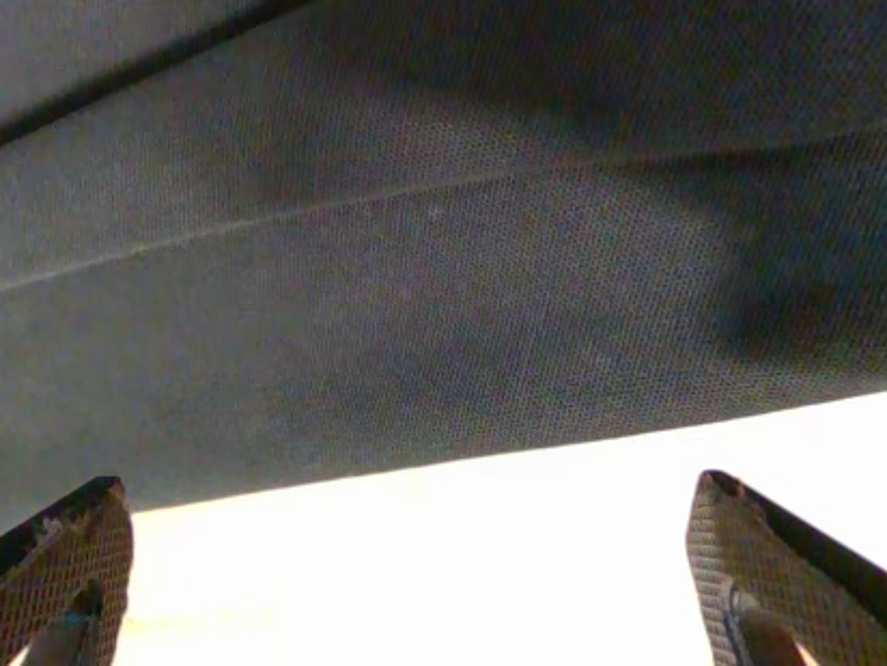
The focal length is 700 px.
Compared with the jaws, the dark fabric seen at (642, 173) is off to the right.
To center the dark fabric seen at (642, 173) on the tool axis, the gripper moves 39 mm to the right and 39 mm up.
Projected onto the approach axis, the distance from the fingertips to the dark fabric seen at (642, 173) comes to 39 mm.
